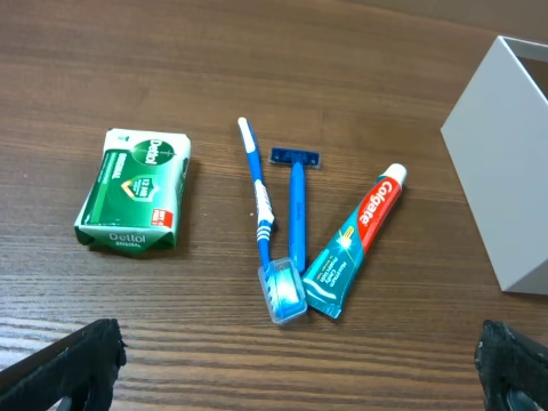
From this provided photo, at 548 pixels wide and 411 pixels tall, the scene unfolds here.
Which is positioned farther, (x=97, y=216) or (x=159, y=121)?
(x=159, y=121)

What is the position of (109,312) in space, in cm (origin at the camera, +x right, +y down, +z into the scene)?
(-9.2, 6.0, 21.5)

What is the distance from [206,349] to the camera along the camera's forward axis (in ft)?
0.683

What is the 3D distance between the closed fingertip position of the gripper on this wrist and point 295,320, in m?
0.135

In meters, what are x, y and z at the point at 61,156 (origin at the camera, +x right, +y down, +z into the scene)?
(-0.154, -0.035, 0.281)

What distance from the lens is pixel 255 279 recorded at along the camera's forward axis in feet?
0.784

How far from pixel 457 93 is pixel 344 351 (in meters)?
0.347

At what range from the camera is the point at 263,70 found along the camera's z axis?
391 millimetres

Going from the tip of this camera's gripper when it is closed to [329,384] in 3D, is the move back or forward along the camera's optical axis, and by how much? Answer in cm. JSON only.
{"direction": "forward", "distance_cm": 10.9}

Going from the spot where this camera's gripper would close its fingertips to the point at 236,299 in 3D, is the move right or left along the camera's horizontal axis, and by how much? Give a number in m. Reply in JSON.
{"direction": "left", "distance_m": 0.029}

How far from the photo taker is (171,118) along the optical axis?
12.79 inches

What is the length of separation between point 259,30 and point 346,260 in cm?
32.4

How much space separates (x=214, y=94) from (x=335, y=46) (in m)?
0.183

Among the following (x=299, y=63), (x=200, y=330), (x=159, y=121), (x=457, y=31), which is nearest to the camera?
(x=200, y=330)

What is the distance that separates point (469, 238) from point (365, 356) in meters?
0.138

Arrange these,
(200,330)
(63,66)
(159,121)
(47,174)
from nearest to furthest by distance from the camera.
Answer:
1. (200,330)
2. (47,174)
3. (159,121)
4. (63,66)

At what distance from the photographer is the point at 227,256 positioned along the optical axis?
247mm

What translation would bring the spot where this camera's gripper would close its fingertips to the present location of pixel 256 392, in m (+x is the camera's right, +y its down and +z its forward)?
(-0.016, 0.065, 0.103)

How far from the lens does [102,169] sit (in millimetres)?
244

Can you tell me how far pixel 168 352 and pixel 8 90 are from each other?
261mm

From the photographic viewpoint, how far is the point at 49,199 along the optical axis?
10.11 inches

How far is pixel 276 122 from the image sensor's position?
340 millimetres

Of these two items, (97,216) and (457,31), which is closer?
(97,216)

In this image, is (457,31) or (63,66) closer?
(63,66)

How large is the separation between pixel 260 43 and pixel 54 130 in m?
0.237

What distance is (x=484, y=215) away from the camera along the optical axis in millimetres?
282

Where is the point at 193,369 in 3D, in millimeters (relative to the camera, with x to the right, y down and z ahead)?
(-43, 88, 201)
